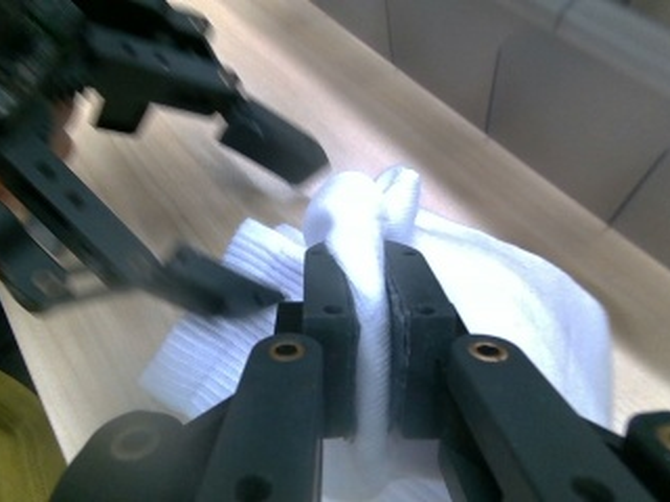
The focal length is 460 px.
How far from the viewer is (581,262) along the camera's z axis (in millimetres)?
164

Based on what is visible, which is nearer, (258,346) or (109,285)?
(258,346)

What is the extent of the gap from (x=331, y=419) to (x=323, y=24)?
219mm

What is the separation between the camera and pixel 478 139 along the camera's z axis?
0.193 meters

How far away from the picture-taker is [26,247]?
0.351 feet

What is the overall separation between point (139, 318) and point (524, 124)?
0.541 ft

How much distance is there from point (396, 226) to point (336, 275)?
2.7 centimetres

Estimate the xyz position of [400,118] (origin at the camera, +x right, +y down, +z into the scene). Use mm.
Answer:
(29, -60, 205)

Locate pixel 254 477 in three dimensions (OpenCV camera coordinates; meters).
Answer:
(-0.008, 0.023, 0.046)

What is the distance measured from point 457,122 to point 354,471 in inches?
6.23

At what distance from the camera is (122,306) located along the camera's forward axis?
18.4 centimetres

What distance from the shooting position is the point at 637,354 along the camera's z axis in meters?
0.149

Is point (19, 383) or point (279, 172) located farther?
point (19, 383)

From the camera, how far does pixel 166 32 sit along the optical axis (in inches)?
5.84

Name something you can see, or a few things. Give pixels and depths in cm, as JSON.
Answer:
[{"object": "white sock", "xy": [505, 304], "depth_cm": 10.9}]

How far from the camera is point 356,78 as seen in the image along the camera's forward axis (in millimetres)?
220

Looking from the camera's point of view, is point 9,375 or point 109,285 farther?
point 9,375

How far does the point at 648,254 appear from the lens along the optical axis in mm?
160
